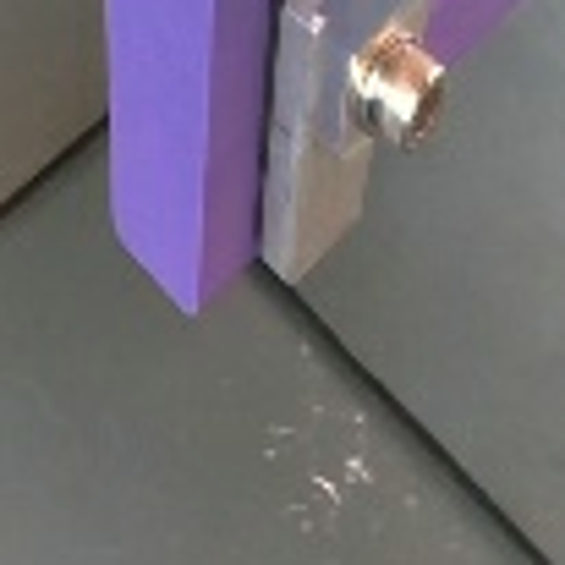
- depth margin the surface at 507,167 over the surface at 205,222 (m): 0.22
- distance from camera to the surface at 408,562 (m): 0.34
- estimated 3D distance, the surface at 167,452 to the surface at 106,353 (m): 0.05
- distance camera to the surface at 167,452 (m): 0.35
